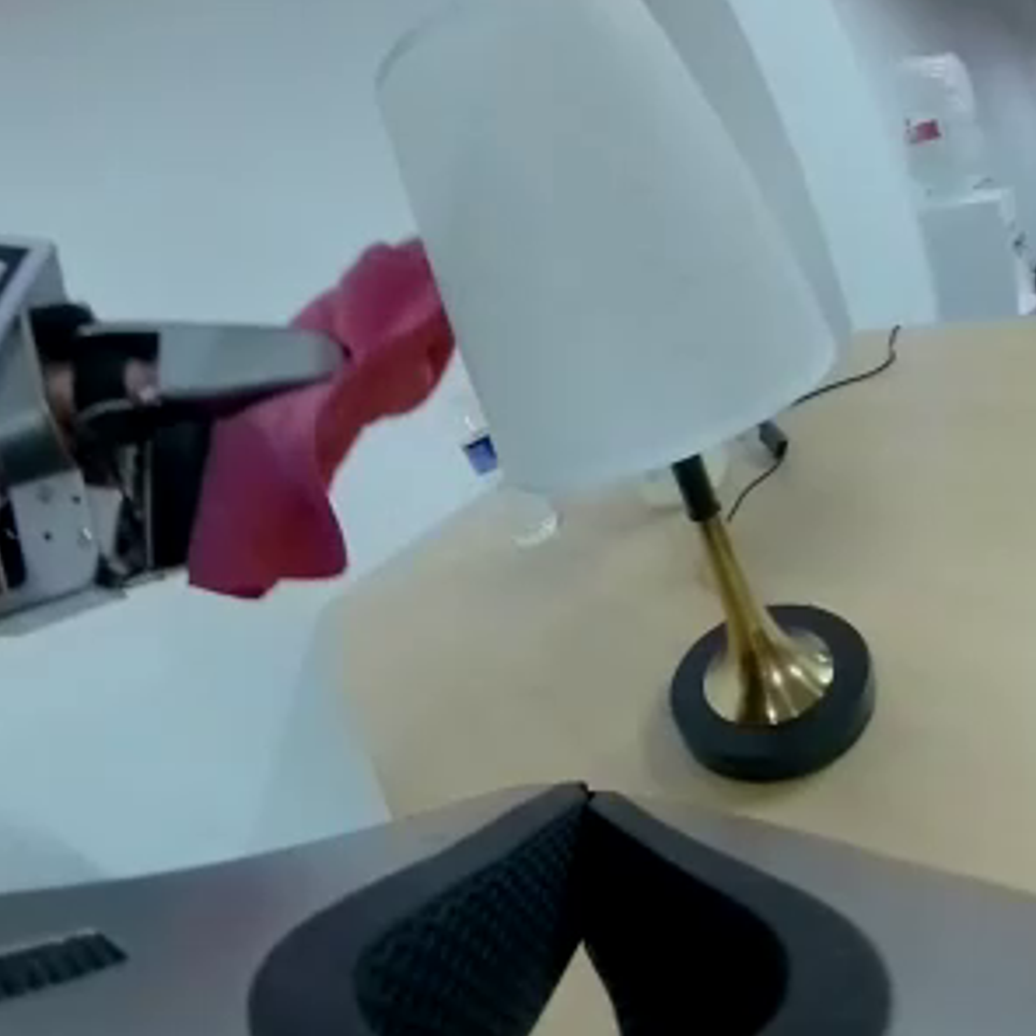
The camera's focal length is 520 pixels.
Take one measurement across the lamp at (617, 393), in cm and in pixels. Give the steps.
Actual span ≈ 12.8 cm
Edge pixels: (499, 453), (808, 298)
Span in pixels = √((808 − 499)² + (453 − 298)²) = 346 px
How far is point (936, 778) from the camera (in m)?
0.230
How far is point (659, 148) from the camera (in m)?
0.148
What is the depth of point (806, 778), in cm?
26.7
